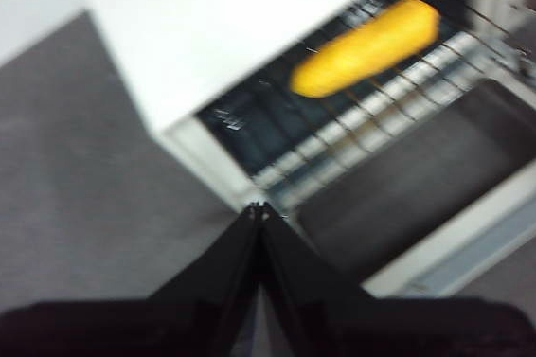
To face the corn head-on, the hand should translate 8.0 cm right and 1.7 cm up.
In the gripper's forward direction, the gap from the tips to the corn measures 22.2 cm.
